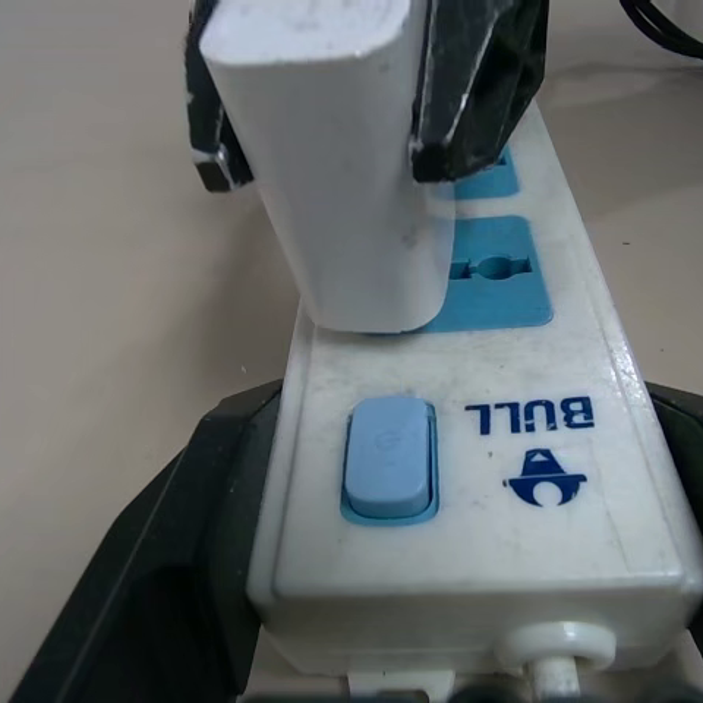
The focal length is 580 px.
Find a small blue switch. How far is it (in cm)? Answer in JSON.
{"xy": [388, 462], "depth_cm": 7.5}
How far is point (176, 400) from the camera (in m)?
0.130
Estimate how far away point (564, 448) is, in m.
0.079
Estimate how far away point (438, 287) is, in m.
0.091
